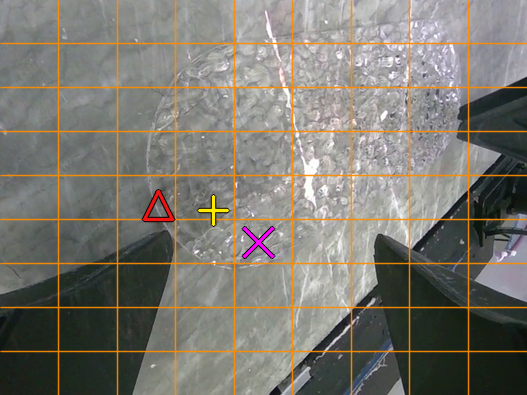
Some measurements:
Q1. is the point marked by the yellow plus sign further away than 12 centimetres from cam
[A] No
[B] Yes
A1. B

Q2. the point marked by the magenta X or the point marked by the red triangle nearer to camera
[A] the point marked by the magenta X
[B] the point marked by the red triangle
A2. B

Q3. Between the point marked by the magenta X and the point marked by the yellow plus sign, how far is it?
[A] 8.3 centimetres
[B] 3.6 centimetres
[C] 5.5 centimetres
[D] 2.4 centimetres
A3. B

